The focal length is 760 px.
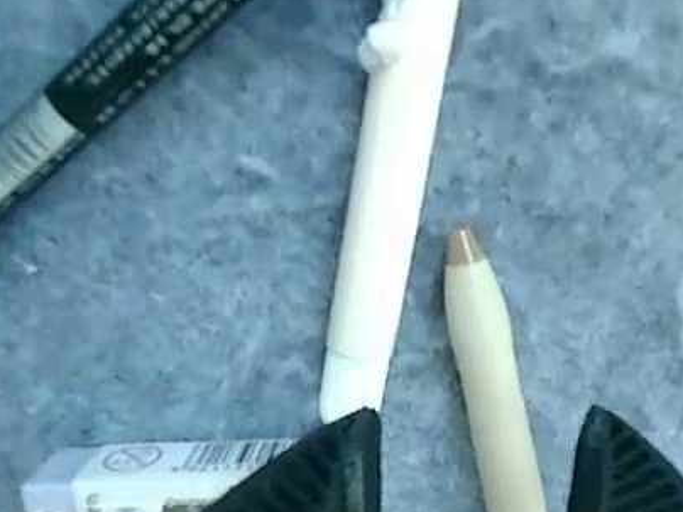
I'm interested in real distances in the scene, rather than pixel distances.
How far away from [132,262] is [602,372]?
0.288 feet

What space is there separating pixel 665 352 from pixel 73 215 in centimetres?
10.9

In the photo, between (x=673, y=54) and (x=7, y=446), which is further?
(x=7, y=446)

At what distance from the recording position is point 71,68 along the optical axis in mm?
123

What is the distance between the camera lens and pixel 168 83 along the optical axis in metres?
0.134

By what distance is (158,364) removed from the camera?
0.145m

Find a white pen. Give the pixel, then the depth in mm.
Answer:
[391,171], 127 mm

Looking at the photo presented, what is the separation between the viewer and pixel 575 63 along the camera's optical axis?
0.416 feet

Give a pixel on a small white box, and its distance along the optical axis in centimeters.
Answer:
(154,494), 13.4 centimeters

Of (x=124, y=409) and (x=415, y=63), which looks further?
(x=124, y=409)

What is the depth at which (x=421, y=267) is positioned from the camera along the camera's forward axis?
136 millimetres

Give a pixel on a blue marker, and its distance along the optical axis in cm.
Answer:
(114, 71), 12.1 cm

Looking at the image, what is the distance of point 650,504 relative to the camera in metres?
0.098

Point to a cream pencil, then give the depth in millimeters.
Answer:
(504,392), 134 millimeters

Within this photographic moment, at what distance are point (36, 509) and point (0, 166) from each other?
0.058 metres

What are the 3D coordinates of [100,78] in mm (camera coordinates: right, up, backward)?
(-36, 27, -122)

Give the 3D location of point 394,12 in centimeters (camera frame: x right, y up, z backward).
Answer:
(0.9, 3.8, -12.2)

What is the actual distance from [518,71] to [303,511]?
0.258ft

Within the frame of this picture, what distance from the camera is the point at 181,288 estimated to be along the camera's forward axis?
0.141 m

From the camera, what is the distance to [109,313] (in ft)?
0.471
